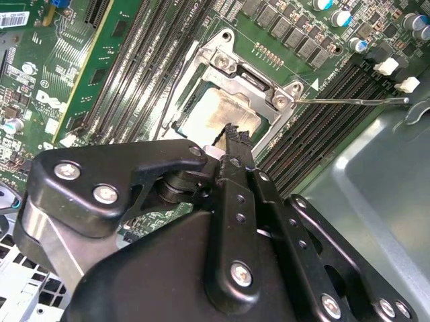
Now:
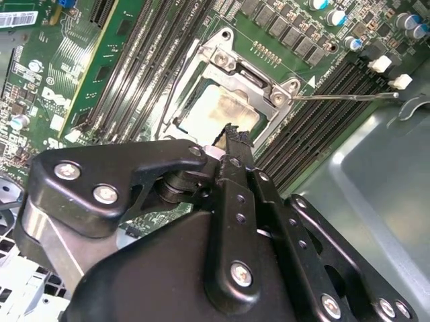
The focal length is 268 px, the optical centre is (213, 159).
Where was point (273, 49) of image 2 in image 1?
[275, 51]
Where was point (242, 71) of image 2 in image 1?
[244, 74]
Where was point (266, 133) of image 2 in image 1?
[268, 137]
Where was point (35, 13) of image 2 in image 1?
[27, 13]
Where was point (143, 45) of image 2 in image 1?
[140, 46]
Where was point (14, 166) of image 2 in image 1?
[8, 170]
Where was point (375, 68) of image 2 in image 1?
[382, 71]
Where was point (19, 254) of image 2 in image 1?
[15, 258]
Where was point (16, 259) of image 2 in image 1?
[11, 266]
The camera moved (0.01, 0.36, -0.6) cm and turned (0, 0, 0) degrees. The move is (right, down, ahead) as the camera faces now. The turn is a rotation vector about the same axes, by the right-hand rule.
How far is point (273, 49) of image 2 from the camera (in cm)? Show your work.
In image 1: (275, 51)
Lens distortion: small
Corrected for the turn = (275, 51) rotated by (0, 0, 0) degrees = (275, 51)
Shift in x = 275 - 273 = 2 px, too small to triangulate
Depth ~ 16.8 cm
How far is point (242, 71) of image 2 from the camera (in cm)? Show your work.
In image 1: (244, 74)
Lens distortion: small
Corrected for the turn = (244, 74) rotated by (0, 0, 0) degrees = (244, 74)
Shift in y = 74 - 71 = 3 px, too small to triangulate
Depth ~ 17.1 cm
